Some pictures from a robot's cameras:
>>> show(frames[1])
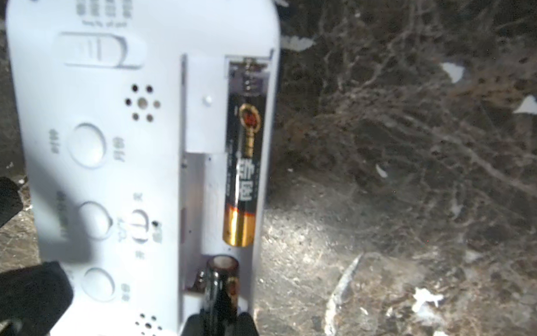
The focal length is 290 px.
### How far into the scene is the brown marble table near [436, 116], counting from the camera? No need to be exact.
Roughly 0.12 m.

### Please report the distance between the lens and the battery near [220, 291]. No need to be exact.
Roughly 0.09 m.

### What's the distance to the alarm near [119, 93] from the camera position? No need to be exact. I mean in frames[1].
Roughly 0.07 m.

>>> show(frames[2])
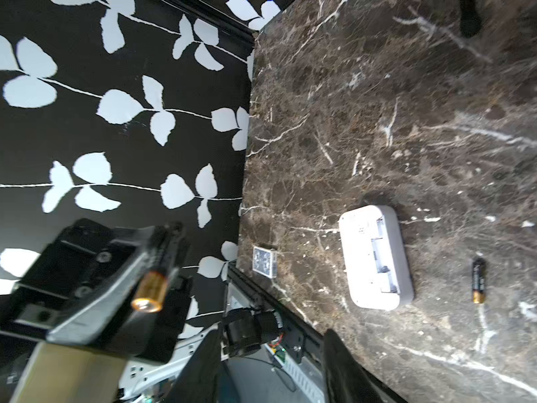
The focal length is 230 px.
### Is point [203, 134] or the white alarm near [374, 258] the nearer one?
The white alarm near [374, 258].

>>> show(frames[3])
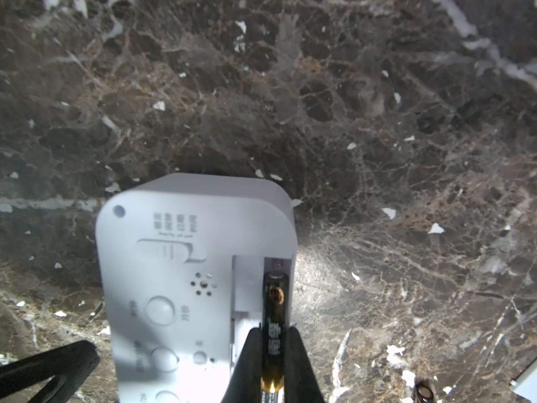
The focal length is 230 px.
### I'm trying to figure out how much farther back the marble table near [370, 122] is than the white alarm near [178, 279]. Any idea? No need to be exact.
Roughly 0.03 m.

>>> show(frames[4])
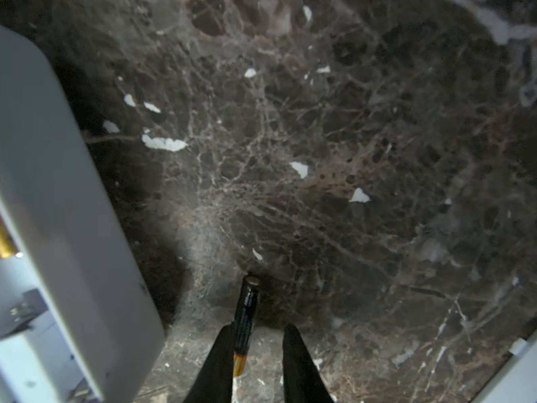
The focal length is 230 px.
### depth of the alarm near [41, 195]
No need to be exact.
Roughly 0.06 m.

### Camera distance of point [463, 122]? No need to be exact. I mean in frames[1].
Roughly 0.12 m.

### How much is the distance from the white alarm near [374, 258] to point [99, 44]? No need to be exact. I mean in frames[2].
Roughly 0.74 m.

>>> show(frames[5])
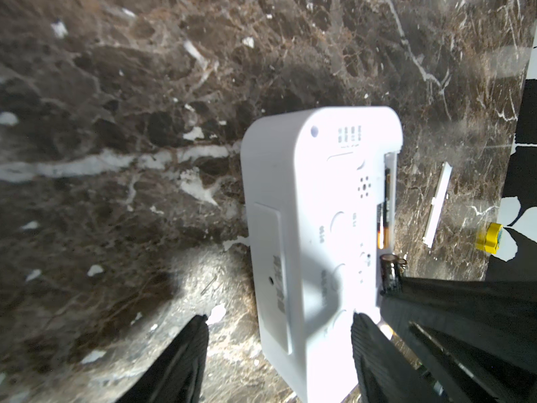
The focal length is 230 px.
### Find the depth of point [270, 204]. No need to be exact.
Roughly 0.09 m.

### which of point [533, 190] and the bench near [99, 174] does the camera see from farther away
Point [533, 190].

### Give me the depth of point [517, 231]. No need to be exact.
Roughly 0.49 m.

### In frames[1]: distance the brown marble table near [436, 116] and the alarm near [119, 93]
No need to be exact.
Roughly 0.11 m.

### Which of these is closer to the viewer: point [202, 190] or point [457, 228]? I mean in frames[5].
Point [202, 190].

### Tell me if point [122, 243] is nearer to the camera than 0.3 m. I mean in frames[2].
Yep.

